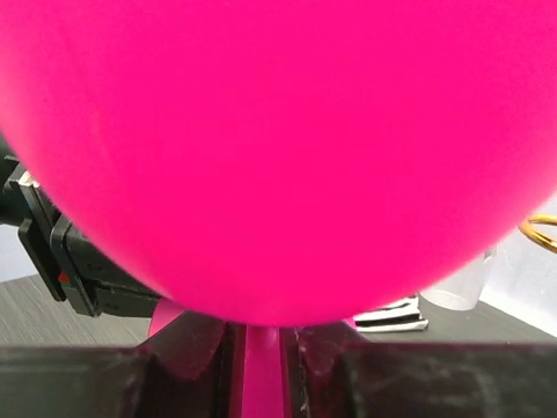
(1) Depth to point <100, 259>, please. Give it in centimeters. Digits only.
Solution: 15.2
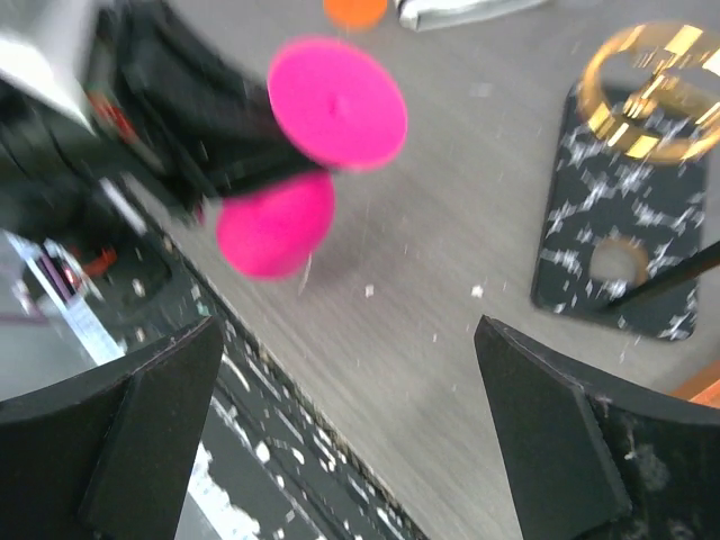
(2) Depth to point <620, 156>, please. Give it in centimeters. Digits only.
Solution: 44.3
